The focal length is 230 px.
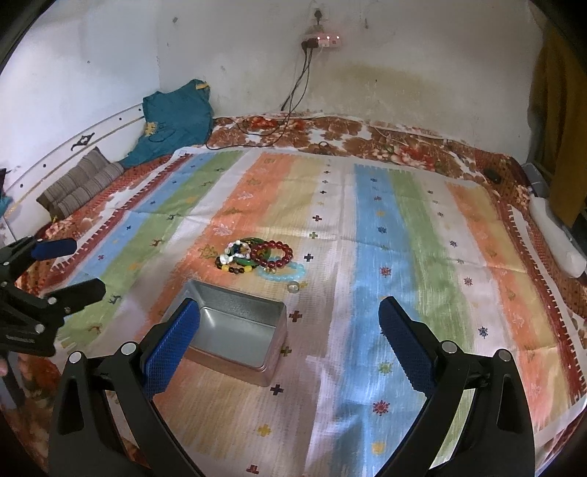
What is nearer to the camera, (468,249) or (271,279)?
(271,279)

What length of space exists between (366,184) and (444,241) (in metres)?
0.274

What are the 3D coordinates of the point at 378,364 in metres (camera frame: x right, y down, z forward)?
(0.114, 0.167, 0.256)

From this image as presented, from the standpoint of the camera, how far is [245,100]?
97.1cm

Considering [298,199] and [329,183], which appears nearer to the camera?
[298,199]

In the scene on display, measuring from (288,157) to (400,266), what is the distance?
0.523 m

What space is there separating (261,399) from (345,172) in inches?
24.50

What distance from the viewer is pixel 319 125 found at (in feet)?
2.958

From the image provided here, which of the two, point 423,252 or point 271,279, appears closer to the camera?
point 271,279

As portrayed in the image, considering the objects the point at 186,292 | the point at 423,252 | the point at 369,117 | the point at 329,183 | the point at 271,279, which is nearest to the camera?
the point at 186,292

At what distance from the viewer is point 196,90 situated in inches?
36.70

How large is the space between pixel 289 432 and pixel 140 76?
156.3cm

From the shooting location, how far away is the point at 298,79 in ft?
2.765

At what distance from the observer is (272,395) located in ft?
0.743

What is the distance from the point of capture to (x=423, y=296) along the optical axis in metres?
0.332

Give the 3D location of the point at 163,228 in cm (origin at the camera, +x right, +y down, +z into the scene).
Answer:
(-30.2, -2.7, 46.1)

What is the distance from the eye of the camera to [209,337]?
28.5 cm

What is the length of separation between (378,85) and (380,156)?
37.0 cm

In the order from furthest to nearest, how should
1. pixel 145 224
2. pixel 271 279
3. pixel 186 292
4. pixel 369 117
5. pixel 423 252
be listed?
pixel 369 117
pixel 145 224
pixel 423 252
pixel 271 279
pixel 186 292

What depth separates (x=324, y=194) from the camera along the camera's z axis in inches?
21.86

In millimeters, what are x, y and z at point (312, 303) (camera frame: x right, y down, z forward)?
(28, 95, 332)

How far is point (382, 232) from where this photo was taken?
1.488 feet

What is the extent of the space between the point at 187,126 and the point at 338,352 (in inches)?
40.89
